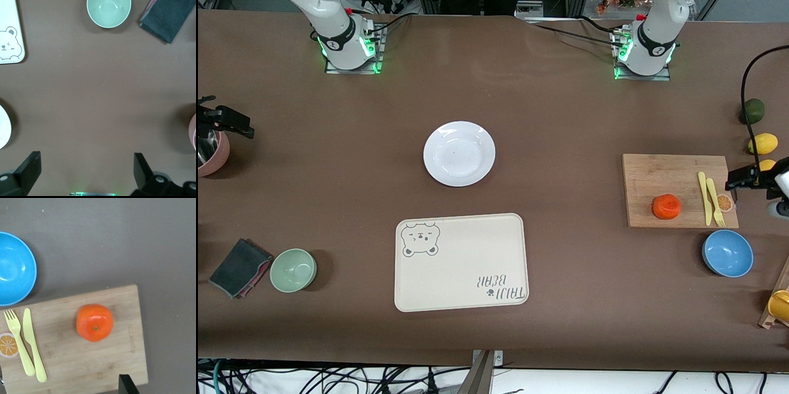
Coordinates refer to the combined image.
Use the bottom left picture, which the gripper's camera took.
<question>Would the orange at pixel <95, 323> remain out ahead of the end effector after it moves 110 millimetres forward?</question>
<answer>Yep.</answer>
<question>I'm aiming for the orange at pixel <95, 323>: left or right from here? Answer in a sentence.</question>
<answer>Relative to the gripper, the orange at pixel <95, 323> is on the right.</answer>
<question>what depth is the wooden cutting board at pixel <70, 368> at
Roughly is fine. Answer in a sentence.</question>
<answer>The wooden cutting board at pixel <70, 368> sits 464 millimetres from the camera.</answer>
